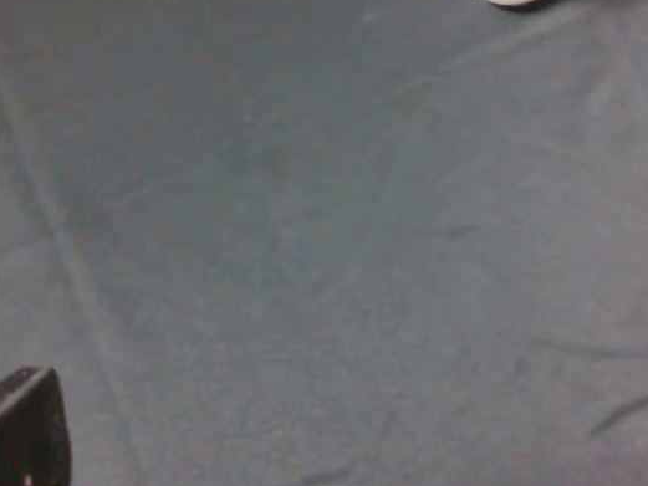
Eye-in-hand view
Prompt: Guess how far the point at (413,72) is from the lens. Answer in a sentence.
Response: The depth of the point at (413,72) is 39.9 centimetres.

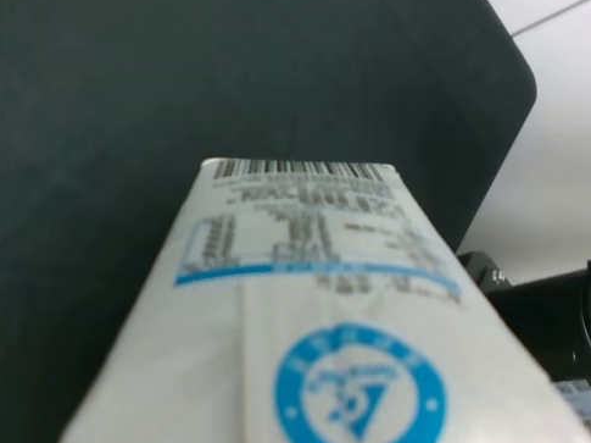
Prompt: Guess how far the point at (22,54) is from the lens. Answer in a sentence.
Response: The depth of the point at (22,54) is 37.5 centimetres.

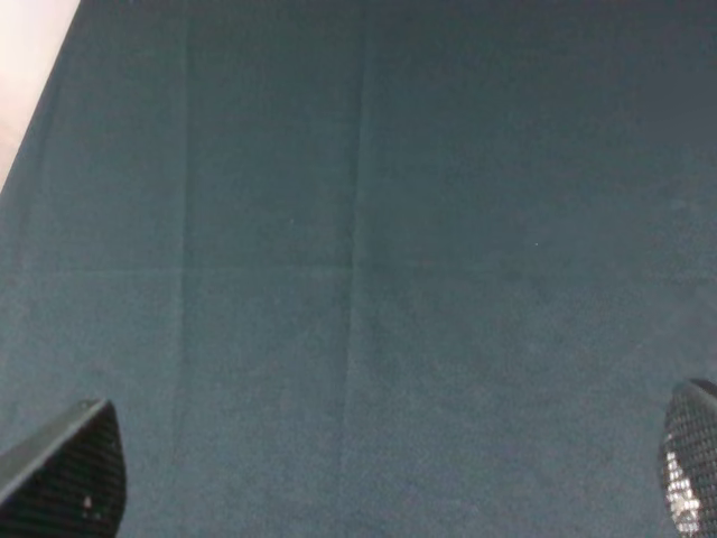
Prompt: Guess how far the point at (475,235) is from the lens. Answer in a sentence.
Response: The depth of the point at (475,235) is 41.3 centimetres.

